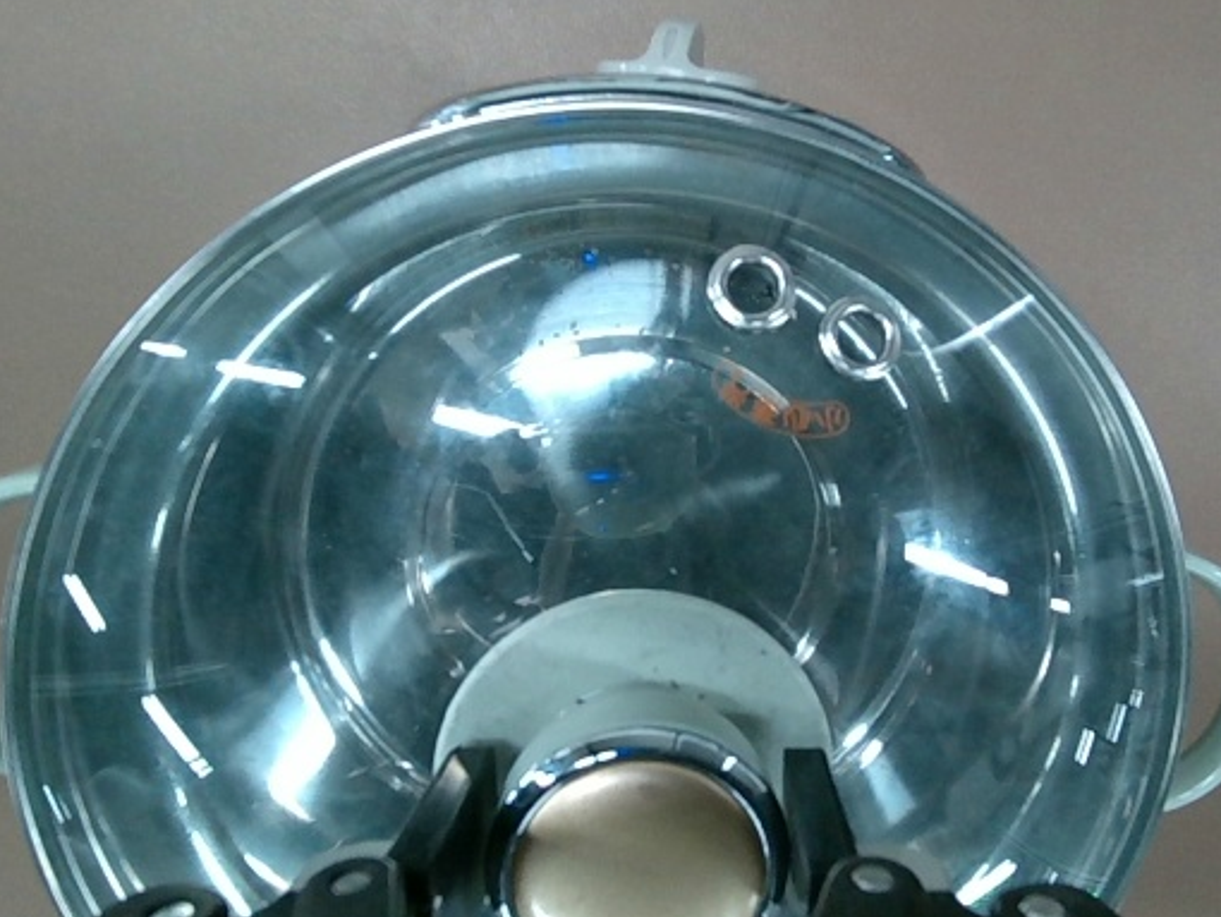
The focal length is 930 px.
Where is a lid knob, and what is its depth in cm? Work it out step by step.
Position in the image: (640, 872)
Edge pixels: (503, 873), (769, 873)
Size in pixels = 769 − 503 = 266 px
True size ≈ 3.8 cm
Distance = focal length × true size / size in pixels = 930 × 3.8 / 266 = 13.3 cm
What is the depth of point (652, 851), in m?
0.133
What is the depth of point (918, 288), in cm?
17.8
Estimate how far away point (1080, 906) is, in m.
0.107
